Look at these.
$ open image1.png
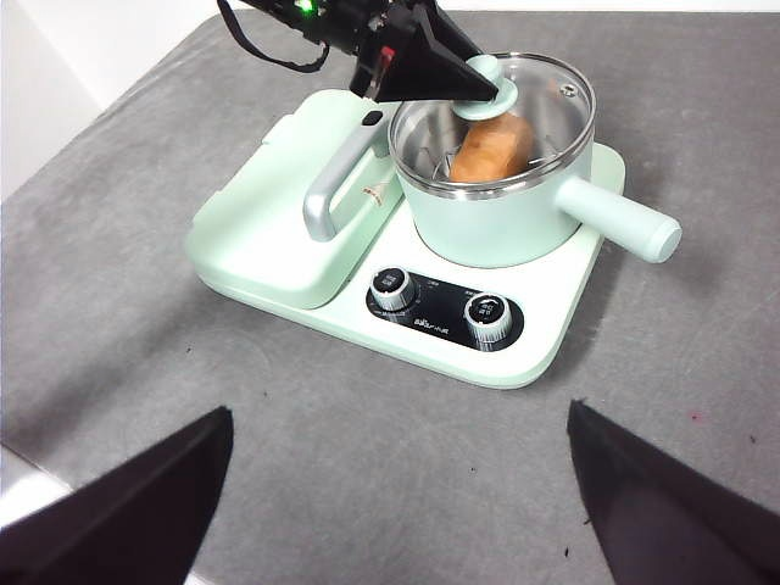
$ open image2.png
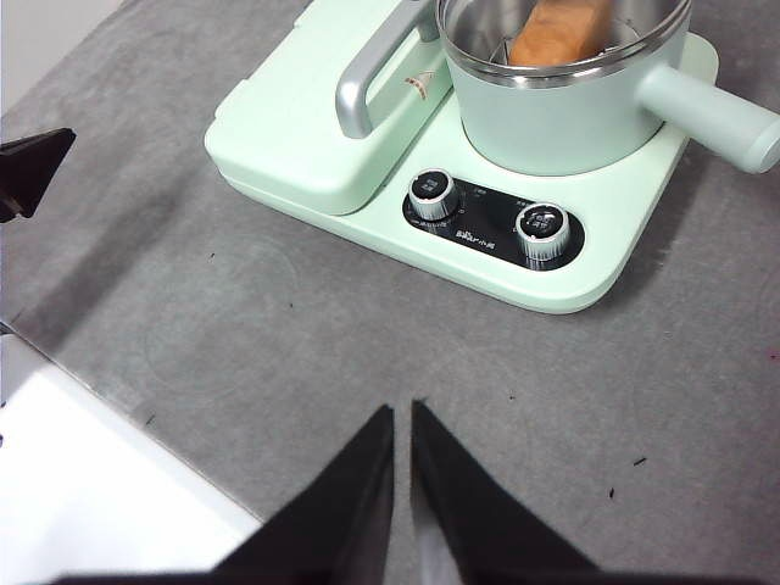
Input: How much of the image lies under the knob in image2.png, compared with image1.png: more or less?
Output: more
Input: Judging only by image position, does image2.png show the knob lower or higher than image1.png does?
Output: higher
